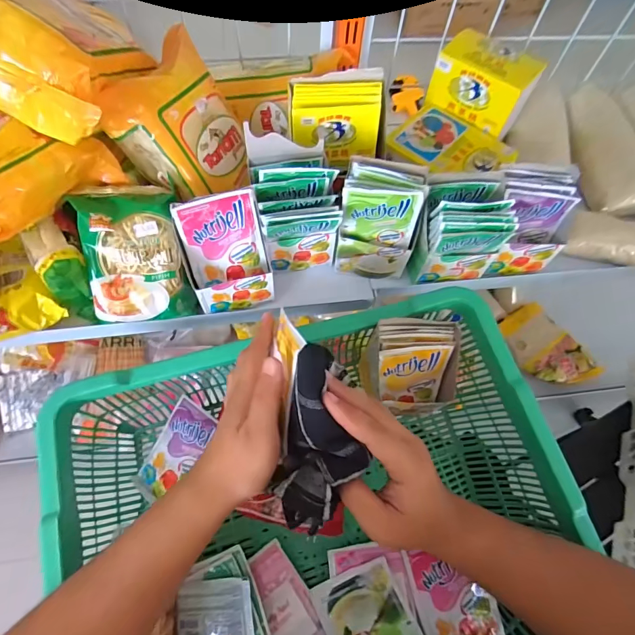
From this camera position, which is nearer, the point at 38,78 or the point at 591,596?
the point at 591,596

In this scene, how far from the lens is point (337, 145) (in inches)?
17.95

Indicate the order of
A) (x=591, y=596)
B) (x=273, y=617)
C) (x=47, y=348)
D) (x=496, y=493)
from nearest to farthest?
(x=591, y=596), (x=273, y=617), (x=496, y=493), (x=47, y=348)

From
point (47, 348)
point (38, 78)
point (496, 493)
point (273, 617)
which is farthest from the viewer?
point (47, 348)

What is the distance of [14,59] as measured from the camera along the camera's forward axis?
295 mm

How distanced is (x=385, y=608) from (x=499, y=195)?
0.428 meters

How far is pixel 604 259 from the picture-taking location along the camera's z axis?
49.1 cm

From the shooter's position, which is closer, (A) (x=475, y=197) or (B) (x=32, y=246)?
(B) (x=32, y=246)

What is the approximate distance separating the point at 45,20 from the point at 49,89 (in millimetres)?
49

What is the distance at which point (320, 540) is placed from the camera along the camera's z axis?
1.280 feet

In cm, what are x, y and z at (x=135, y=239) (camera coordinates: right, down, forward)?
(-18.0, -7.7, 37.9)

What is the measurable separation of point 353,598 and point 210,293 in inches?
12.73

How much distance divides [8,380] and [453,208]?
869 millimetres

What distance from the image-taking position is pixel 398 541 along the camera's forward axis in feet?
0.885

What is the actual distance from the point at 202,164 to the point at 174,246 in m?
0.092

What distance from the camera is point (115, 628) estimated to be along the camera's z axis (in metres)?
0.239

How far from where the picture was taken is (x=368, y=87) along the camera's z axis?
0.438 meters

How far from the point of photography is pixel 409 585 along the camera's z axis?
14.28 inches

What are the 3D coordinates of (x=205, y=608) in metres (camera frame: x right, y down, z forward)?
(-0.101, 0.263, 0.346)

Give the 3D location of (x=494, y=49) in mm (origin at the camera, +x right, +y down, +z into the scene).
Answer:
(219, -332, 473)

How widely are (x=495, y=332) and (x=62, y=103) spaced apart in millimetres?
438

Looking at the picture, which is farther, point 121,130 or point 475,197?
point 475,197

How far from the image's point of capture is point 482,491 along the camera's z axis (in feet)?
1.438
